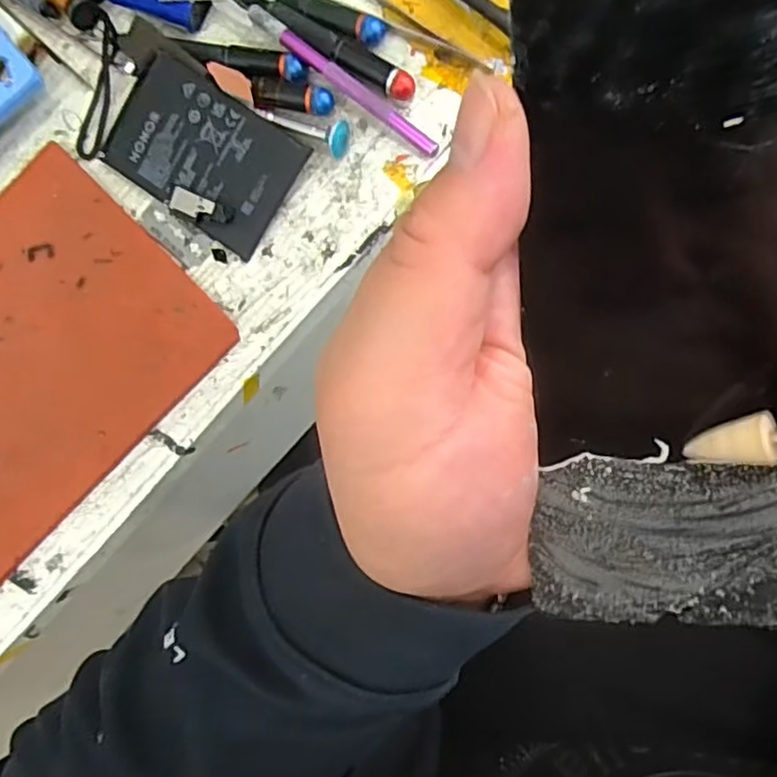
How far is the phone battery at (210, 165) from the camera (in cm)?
32.4
